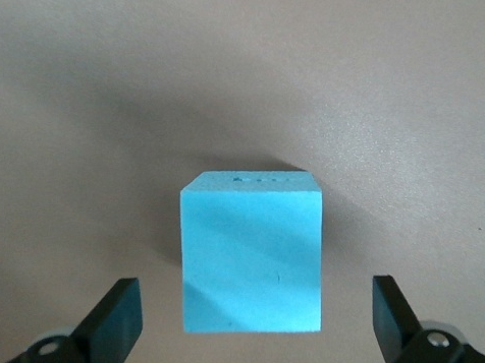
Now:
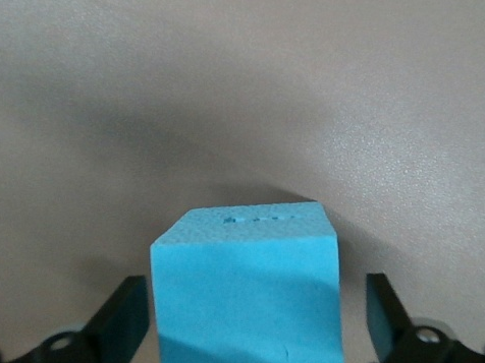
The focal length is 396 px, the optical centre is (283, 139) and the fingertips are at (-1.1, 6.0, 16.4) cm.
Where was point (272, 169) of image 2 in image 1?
[272, 142]
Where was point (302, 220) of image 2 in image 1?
[295, 181]
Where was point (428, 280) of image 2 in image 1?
[393, 240]
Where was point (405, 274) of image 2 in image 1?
[374, 234]
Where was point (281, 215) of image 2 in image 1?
[279, 178]
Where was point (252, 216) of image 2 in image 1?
[255, 177]
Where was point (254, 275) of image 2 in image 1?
[258, 219]
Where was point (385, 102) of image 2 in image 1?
[368, 93]
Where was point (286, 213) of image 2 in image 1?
[283, 177]
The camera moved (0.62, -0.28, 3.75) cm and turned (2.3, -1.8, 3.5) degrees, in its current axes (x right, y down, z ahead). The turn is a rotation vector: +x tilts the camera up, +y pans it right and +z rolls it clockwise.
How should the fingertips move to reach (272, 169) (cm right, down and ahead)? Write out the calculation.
Same point in image 1: (272, 142)
Lens distortion: small
With the camera's turn undone = (272, 142) rotated by (-2.3, 1.8, -3.5) degrees = (285, 158)
Parallax in x = 285 - 272 = 13 px
Pixels from centre = 285 - 283 = 2 px
Depth = (focal length * move right - pixels from centre * move ahead) / parallax = (396 * 0.62 - 2 * 3.75) / 13 = (245.52 - 7.5) / 13 = 238.02 / 13 = 18.3 cm
Right of the camera = (x - centre x) * depth / focal length = (272 - 283) * 18.3 / 396 = -0.5 cm
Down from the camera = (y - centre y) * depth / focal length = (169 - 139) * 18.3 / 396 = 1.4 cm
From the fingertips = (right, down, depth) - fingertips = (-0.5, 1.4, 18.3) - (-1.1, 6.0, 16.4) = (0.6, -4.6, 1.9) cm
Is that point where the fingertips would close? no
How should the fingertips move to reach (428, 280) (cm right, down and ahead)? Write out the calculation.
Same point in image 1: (393, 240)
Lens distortion: small
With the camera's turn undone = (393, 240) rotated by (-2.3, 1.8, -3.5) degrees = (414, 251)
Parallax in y = 251 - 280 = -29 px
Pixels from centre = 251 - 139 = 112 px
Depth = (focal length * move down - pixels from centre * move ahead) / parallax = (396 * (-0.28) - 112 * 3.75) / (-29) = (-110.88 - 420) / (-29) = -530.88 / (-29) = 18.3 cm
Right of the camera = (x - centre x) * depth / focal length = (428 - 283) * 18.3 / 396 = 6.7 cm
Down from the camera = (y - centre y) * depth / focal length = (280 - 139) * 18.3 / 396 = 6.5 cm
From the fingertips = (right, down, depth) - fingertips = (6.7, 6.5, 18.3) - (-1.1, 6.0, 16.4) = (7.8, 0.5, 1.9) cm
Is that point where the fingertips would close? no
